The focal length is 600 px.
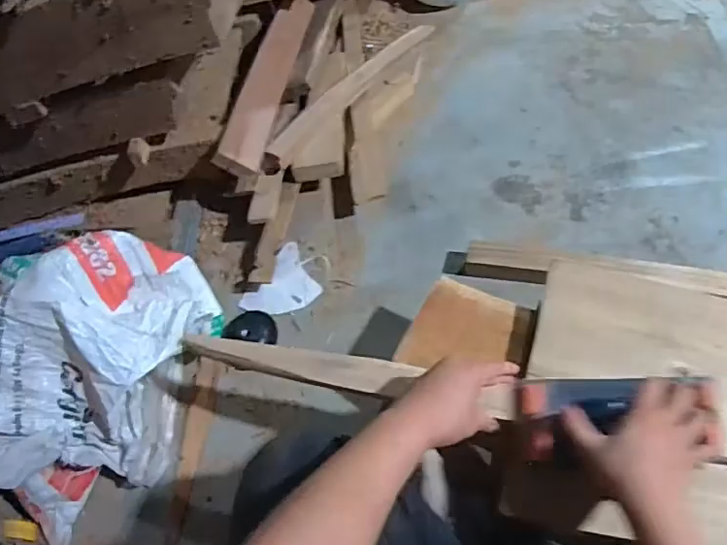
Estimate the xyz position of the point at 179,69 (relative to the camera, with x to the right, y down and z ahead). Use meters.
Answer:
(-0.270, -0.281, 0.779)

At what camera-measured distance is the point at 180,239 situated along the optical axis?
0.93 metres

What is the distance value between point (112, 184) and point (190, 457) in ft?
1.58

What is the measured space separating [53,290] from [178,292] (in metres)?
0.18

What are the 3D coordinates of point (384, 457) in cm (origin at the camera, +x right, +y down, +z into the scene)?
(1.4, 14.7, 46.5)

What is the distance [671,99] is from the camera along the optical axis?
99.1 cm

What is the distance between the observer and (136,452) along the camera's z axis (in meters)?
0.76

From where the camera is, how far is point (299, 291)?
35.22 inches

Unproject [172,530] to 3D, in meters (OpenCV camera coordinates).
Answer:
(-0.289, 0.341, 0.760)

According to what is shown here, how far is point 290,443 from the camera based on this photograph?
1.773 feet

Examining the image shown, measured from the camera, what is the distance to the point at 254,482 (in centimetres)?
53.5

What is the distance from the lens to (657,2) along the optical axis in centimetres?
116.9

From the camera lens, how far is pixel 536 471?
561mm

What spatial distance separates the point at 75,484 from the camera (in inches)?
30.14
